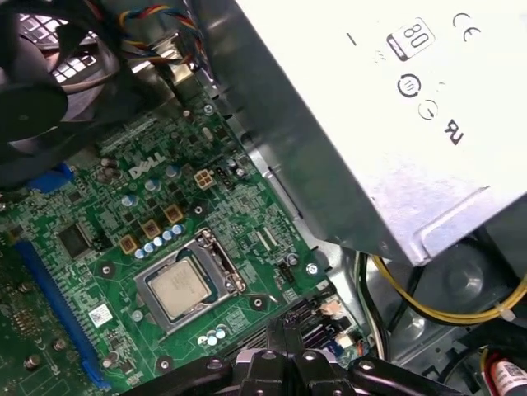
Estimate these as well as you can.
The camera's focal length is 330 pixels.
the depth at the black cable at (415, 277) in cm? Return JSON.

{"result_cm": 23.2}

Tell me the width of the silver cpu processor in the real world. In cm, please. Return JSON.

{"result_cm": 6.3}

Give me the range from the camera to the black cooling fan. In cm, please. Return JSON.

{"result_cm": 14.1}

